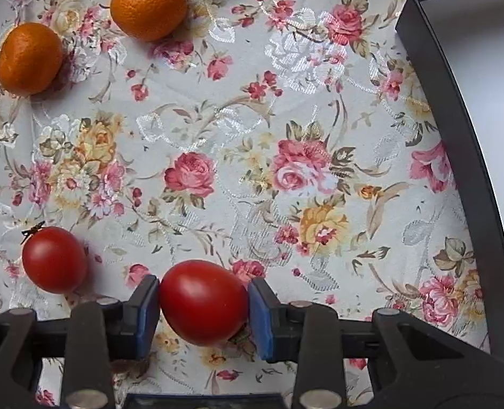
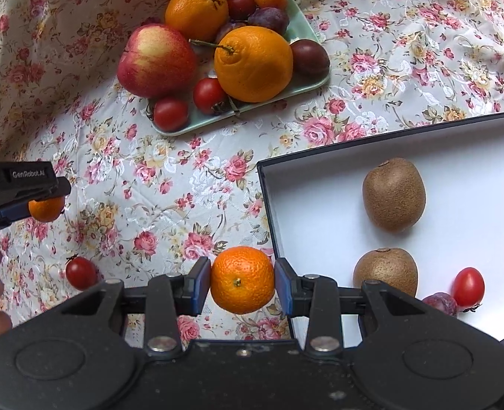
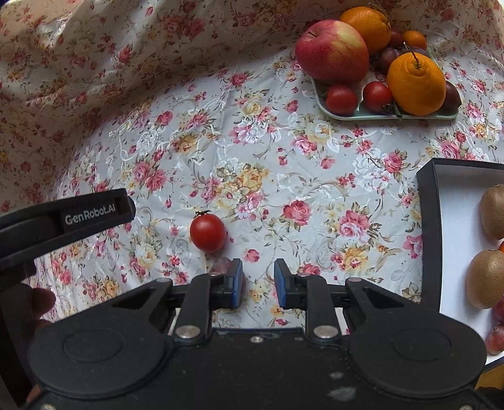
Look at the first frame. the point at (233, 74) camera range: 193 mm
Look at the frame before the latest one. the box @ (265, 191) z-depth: 201 mm
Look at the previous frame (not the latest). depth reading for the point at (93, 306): 73 mm
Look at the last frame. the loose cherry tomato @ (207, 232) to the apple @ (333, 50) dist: 204 mm
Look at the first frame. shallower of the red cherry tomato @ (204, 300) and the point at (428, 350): the point at (428, 350)
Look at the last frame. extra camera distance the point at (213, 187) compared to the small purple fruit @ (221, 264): 40 mm
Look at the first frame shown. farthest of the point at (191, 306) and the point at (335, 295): the point at (335, 295)
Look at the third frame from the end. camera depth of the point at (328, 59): 187 mm
